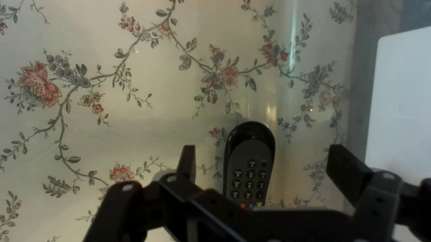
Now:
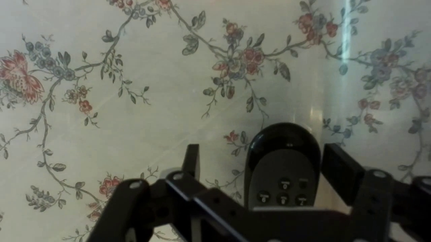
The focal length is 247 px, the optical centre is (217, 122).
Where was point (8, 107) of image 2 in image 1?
[28, 109]
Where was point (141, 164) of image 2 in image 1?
[144, 154]
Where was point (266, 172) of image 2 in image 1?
[243, 155]
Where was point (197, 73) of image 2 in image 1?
[189, 84]
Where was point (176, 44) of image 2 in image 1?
[174, 61]
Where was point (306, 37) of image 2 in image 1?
[267, 60]
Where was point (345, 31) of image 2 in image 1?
[292, 58]
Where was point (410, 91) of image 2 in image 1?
[330, 100]
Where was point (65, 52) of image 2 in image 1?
[82, 64]
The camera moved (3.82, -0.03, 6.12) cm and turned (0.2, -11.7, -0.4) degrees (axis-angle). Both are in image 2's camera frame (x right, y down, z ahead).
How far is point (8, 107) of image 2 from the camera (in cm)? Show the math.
Same point in image 1: (28, 109)
Lens distortion: small
With the camera's turn undone = (28, 109) rotated by (-0.2, 11.7, 0.4) degrees = (98, 110)
Parallax in x = 98 − 8 = 90 px
Pixels from centre = 98 − 217 = -119 px
Depth = (focal length × move right − pixels from centre × move ahead) ÷ parallax = (247 × 3.82 − (-119) × 6.12) ÷ 90 = (943.54 − (-728.28)) ÷ 90 = 1671.82 ÷ 90 = 18.6 cm
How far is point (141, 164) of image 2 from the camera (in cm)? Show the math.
Same point in image 1: (144, 154)
Lens distortion: small
With the camera's turn undone = (144, 154) rotated by (-0.2, 11.7, 0.4) degrees = (196, 153)
Parallax in x = 196 − 141 = 55 px
Pixels from centre = 196 − 217 = -21 px
Depth = (focal length × move right − pixels from centre × move ahead) ÷ parallax = (247 × 3.82 − (-21) × 6.12) ÷ 55 = (943.54 − (-128.52)) ÷ 55 = 1072.06 ÷ 55 = 19.5 cm
